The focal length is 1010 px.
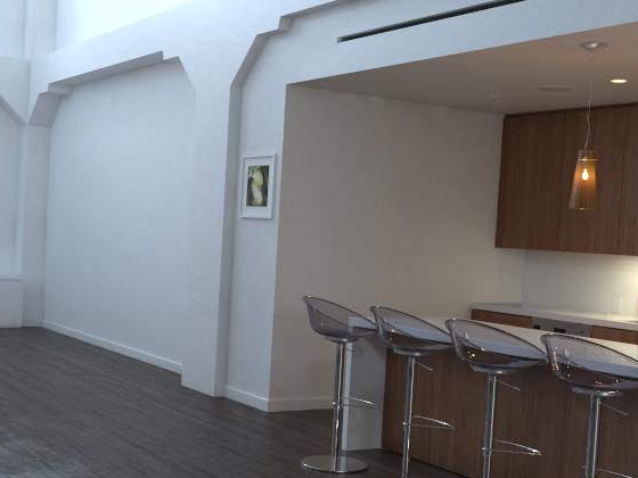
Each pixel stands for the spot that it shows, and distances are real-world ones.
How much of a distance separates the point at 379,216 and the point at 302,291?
94 centimetres

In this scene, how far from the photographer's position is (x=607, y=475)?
5136 mm

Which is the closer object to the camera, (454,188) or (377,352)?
(377,352)

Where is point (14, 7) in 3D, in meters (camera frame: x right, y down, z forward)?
(-3.86, -2.94, 12.65)

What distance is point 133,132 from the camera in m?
10.5

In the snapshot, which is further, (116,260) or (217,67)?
(116,260)

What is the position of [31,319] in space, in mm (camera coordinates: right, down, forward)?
(-3654, 1018, 12597)

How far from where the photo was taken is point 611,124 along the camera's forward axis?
315 inches

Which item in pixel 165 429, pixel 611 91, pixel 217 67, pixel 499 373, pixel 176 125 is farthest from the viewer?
pixel 176 125

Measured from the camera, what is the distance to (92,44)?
1075 cm

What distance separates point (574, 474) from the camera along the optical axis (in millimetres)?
5308

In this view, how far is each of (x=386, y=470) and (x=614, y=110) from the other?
358 centimetres

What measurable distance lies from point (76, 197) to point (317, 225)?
191 inches

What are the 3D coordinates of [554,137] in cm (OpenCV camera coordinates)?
(192, -83, 846)

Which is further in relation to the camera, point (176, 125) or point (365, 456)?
point (176, 125)

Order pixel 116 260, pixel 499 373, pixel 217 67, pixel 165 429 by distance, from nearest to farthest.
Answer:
pixel 499 373 < pixel 165 429 < pixel 217 67 < pixel 116 260

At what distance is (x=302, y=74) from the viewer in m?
7.51

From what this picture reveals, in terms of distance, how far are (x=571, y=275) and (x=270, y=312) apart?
2.70 meters

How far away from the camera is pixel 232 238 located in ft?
27.1

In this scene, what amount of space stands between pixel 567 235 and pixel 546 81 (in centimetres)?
170

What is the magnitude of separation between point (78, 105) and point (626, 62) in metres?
7.40

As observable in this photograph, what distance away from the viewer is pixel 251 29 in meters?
7.96

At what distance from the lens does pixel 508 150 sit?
888cm
